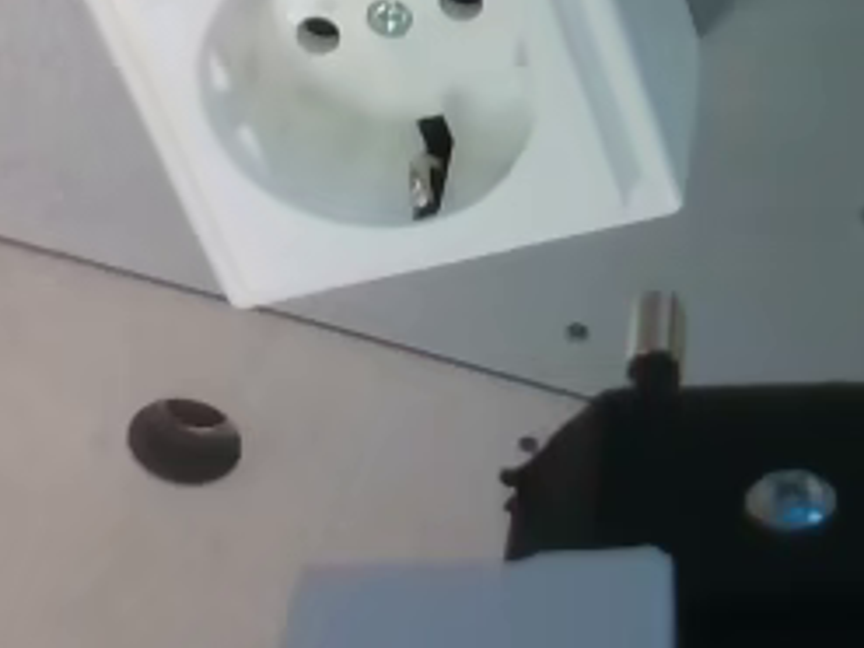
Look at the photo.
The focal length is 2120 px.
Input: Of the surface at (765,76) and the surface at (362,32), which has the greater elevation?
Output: The surface at (362,32).
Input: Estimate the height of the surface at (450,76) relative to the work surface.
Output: 35 millimeters.
